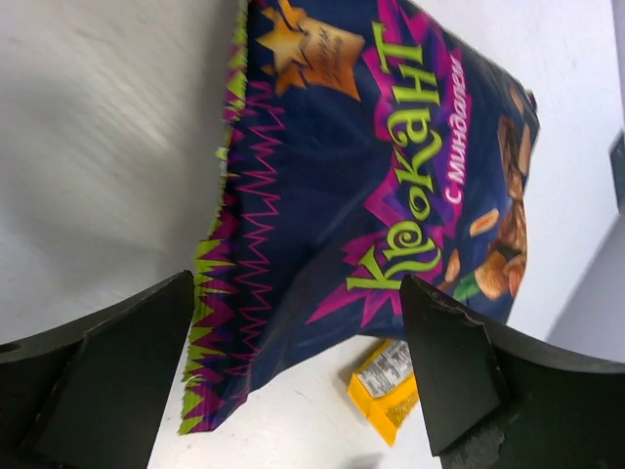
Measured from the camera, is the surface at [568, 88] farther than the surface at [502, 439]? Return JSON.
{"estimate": true}
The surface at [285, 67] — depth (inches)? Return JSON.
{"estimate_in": 5}
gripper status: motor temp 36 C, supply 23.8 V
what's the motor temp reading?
36 C
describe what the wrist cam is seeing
A dark blue and purple bag with Cyrillic lettering and pictures of nuts lies on a pale surface near a small yellow packet, with two dark gripper fingers at the bottom of the frame.
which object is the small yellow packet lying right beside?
the big dark snack bag
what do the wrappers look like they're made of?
thin plastic film
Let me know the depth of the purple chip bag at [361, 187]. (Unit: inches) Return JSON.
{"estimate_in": 6}
